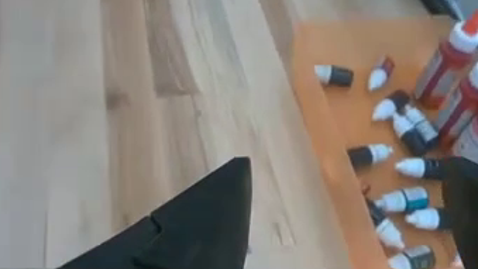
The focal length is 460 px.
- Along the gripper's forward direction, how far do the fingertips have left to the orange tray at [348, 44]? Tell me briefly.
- Something like 365 millimeters.
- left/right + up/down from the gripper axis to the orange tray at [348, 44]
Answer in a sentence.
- Move 34 millimeters to the right and 61 millimeters down.
